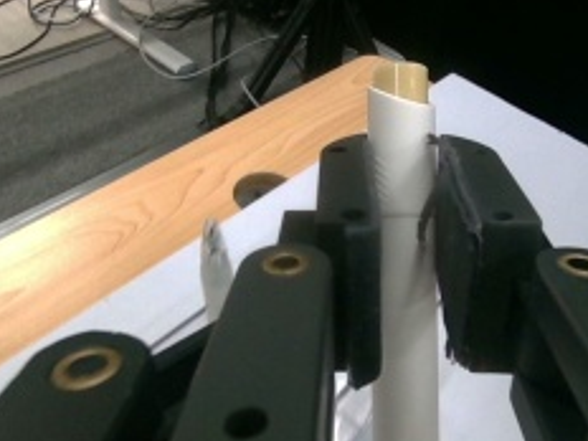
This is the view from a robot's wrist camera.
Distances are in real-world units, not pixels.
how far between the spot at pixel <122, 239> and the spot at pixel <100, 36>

Approx. 153.9 centimeters

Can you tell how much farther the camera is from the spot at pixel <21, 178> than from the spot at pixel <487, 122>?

Approx. 80.8 centimeters

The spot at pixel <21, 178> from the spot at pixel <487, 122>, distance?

Approx. 112.0 centimeters

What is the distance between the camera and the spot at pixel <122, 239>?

Approx. 39.2 centimeters

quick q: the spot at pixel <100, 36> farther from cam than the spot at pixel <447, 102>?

Yep

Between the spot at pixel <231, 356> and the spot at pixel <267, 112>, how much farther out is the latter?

Approx. 44.6 centimeters

